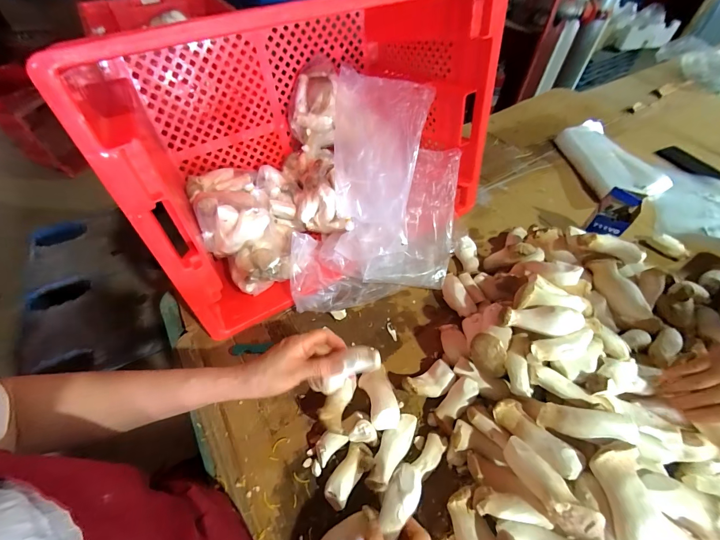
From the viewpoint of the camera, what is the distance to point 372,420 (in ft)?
1.455

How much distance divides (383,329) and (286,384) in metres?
0.244

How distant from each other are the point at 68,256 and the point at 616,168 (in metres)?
2.326

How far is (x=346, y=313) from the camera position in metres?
0.605

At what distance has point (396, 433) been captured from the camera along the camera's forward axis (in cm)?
44.5

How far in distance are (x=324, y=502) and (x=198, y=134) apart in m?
0.688

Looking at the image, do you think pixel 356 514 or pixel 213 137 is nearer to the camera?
pixel 356 514

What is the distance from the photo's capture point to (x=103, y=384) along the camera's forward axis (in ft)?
1.120

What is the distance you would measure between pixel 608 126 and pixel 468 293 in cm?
90.6

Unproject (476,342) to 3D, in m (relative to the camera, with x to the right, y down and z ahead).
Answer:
(0.166, 0.102, 0.454)

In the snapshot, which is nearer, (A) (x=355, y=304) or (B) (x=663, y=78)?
(A) (x=355, y=304)

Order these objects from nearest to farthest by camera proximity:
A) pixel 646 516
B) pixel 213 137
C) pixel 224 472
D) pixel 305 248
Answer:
pixel 646 516 → pixel 224 472 → pixel 305 248 → pixel 213 137

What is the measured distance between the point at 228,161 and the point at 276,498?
64.4cm

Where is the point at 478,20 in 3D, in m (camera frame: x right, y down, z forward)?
(0.189, -0.399, 0.512)

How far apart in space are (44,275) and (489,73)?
213.2cm

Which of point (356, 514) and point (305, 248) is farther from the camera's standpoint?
point (305, 248)

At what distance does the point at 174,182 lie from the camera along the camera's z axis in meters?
0.650

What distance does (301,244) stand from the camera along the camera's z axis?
593 millimetres

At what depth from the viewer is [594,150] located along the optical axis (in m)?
0.909

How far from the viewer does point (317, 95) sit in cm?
67.6

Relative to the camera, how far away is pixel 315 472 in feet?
1.443

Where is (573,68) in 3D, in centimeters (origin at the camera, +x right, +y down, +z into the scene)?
(125.7, -118.4, 188.3)

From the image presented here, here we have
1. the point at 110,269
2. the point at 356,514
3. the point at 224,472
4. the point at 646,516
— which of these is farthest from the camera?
the point at 110,269
